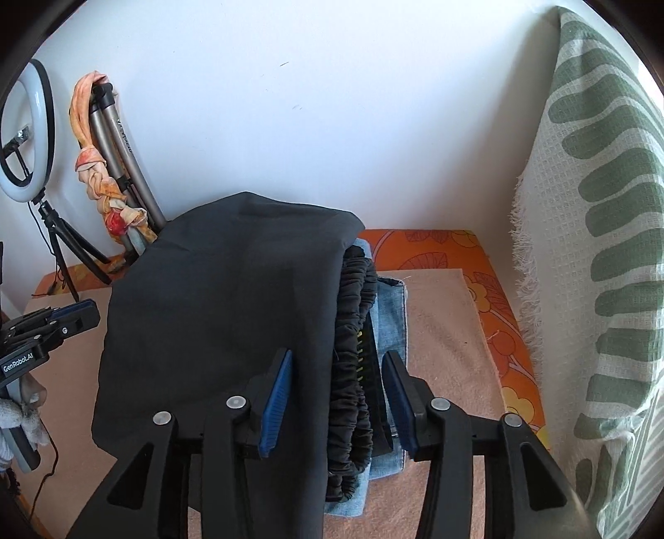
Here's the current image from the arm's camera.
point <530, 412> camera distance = 19.7 centimeters
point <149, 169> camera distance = 24.6 centimeters
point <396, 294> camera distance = 26.0 centimeters
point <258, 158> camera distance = 26.0 centimeters
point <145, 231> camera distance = 26.9 centimeters
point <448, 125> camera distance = 22.2 centimeters
